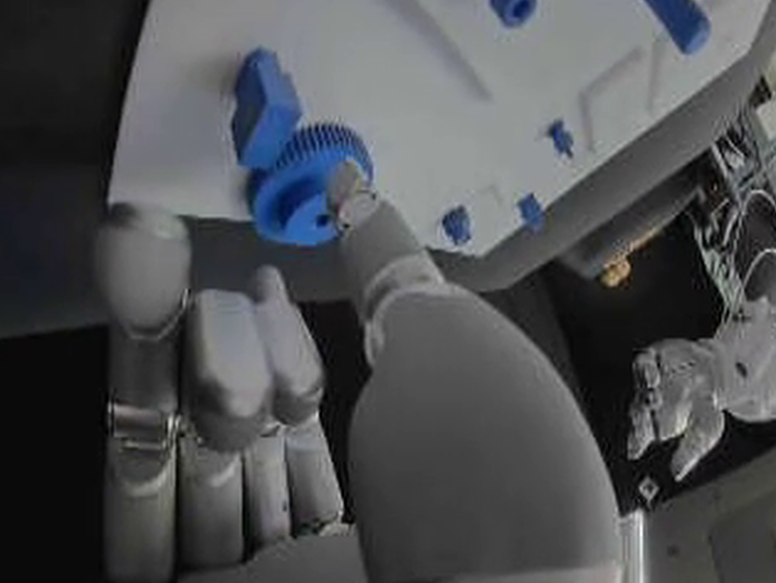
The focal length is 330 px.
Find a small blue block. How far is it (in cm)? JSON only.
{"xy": [268, 114], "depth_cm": 8.1}
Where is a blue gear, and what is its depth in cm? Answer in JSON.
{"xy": [287, 203], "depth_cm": 13.5}
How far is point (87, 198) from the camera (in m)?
0.110
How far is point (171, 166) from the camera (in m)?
0.113
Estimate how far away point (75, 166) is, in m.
0.096
